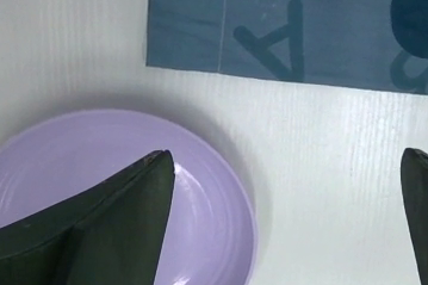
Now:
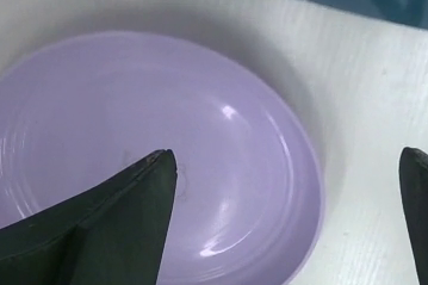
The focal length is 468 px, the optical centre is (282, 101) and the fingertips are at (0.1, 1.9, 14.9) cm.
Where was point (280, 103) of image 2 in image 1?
[213, 153]
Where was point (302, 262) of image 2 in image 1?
out of view
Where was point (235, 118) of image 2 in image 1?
[180, 172]
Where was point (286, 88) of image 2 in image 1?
[216, 142]
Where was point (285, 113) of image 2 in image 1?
[219, 162]
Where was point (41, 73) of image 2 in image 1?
[21, 154]
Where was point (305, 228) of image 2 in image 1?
[244, 259]
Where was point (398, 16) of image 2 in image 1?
[287, 76]
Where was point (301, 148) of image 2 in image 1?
[234, 190]
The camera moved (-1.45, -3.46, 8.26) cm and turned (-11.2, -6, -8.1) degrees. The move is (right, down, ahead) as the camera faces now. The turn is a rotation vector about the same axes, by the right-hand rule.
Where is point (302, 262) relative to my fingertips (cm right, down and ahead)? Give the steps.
Match in image 1: out of view, so can't triangulate
Depth by eye ~ 27.7 cm
Right of the camera = (x - centre x) * depth / focal length = (302 - 282) * 27.7 / 468 = 1.2 cm
Down from the camera = (y - centre y) * depth / focal length = (262 - 101) * 27.7 / 468 = 9.5 cm
Offset = (right, down, depth) - fingertips = (1.2, 9.5, 27.7) - (0.1, 1.9, 14.9) = (1.1, 7.6, 12.8) cm
Between the fingers? no
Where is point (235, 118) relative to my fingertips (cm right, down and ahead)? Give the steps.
Match in image 1: (180, 172)
Lens distortion: small
Without the rotation = (180, 172) rotated by (11.2, 6, 8.1) degrees = (229, 68)
Parallax in y = 68 - 118 = -50 px
Pixels from centre = 68 - 101 = -33 px
Depth = (focal length * move down - pixels from centre * move ahead) / parallax = (468 * (-3.46) - (-33) * 8.26) / (-50) = (-1619.28 - (-272.58)) / (-50) = -1346.7 / (-50) = 26.9 cm
Right of the camera = (x - centre x) * depth / focal length = (235 - 282) * 26.9 / 468 = -2.7 cm
Down from the camera = (y - centre y) * depth / focal length = (118 - 101) * 26.9 / 468 = 1.0 cm
Offset = (right, down, depth) - fingertips = (-2.7, 1.0, 26.9) - (0.1, 1.9, 14.9) = (-2.8, -0.9, 12.0) cm
Between the fingers? no
